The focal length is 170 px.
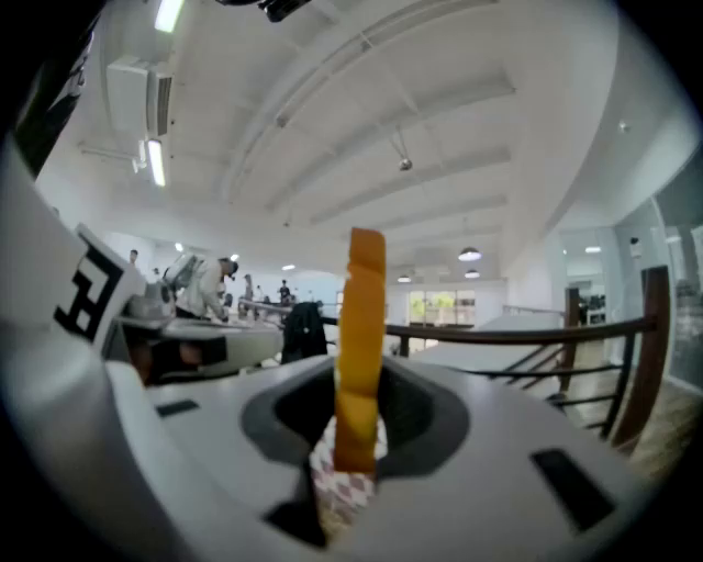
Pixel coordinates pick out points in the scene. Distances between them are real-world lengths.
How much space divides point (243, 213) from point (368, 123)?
381.4 centimetres

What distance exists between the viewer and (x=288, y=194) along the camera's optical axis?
3.52 m

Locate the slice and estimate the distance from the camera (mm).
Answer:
(361, 328), 83 mm

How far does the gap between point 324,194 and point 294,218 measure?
1516 millimetres

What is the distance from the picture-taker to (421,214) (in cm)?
423.3

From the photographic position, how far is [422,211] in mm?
4066

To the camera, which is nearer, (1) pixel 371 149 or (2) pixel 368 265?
(2) pixel 368 265

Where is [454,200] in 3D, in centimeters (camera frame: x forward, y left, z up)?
(342.9, -238.5, 186.3)

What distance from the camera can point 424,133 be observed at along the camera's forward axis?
1.99 metres

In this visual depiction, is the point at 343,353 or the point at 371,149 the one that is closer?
the point at 343,353

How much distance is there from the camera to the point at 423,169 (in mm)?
2804

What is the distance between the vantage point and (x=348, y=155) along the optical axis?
7.785 ft

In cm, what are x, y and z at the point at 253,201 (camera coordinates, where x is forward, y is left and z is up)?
(365.1, 262.1, 196.4)

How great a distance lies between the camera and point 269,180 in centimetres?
302.0

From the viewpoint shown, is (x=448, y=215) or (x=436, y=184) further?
(x=448, y=215)

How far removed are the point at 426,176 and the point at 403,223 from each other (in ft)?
5.75

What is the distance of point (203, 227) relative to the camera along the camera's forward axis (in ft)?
11.30

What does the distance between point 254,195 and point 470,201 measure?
528.0cm
